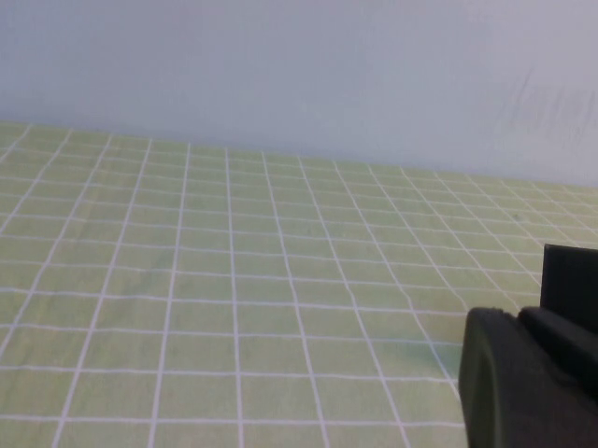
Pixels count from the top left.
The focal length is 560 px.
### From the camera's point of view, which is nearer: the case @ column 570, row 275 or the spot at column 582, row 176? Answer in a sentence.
Depth-wise, of the case @ column 570, row 275 and the spot at column 582, row 176, the nearer is the case @ column 570, row 275.

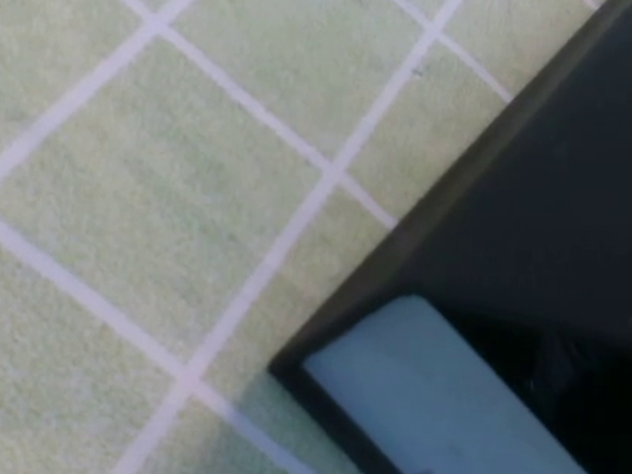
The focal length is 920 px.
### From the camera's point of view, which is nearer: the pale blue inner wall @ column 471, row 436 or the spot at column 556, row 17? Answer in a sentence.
Depth-wise, of the pale blue inner wall @ column 471, row 436 and the spot at column 556, row 17, the nearer is the pale blue inner wall @ column 471, row 436.

